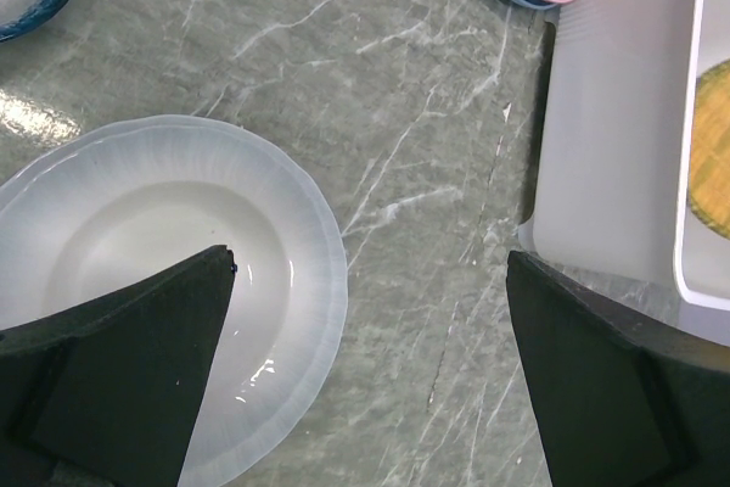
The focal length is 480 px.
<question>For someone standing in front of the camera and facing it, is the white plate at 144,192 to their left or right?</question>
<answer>right</answer>
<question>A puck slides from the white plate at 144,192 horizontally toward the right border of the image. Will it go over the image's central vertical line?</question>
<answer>yes</answer>
